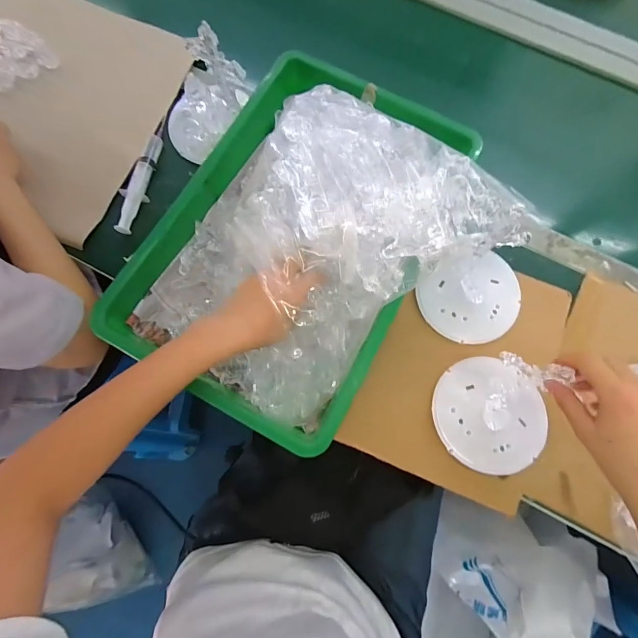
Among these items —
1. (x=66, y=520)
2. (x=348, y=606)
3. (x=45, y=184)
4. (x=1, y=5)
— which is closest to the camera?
(x=348, y=606)

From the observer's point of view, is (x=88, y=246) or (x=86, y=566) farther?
(x=86, y=566)

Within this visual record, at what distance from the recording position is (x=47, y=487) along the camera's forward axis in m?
0.282

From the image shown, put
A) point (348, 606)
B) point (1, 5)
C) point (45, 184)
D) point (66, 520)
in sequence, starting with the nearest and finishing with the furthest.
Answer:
point (348, 606) → point (45, 184) → point (1, 5) → point (66, 520)

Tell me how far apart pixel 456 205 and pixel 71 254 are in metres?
0.456

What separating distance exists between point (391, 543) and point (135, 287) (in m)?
0.464

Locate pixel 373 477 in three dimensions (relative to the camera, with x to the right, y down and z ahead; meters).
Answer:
(0.077, 0.224, 0.535)

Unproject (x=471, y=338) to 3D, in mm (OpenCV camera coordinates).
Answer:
(187, 24, 467)

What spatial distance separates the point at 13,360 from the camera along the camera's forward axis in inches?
14.38

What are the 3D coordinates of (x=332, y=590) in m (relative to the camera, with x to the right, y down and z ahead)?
(0.015, 0.303, 0.424)

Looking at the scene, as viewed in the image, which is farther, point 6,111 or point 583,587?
point 583,587

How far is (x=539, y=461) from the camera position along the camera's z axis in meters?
0.445

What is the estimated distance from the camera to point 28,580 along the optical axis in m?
0.257

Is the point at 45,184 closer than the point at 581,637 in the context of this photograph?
Yes

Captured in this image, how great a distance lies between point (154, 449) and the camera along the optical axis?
1.019m

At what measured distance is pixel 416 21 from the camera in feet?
1.964

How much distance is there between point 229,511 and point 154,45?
676 millimetres

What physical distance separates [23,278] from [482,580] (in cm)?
83.6

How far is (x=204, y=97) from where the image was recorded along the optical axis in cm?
51.3

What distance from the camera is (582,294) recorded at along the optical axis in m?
0.486

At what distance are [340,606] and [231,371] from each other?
274 mm

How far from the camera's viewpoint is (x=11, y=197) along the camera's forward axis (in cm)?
43.7

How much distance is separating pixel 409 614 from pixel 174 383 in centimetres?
44.3
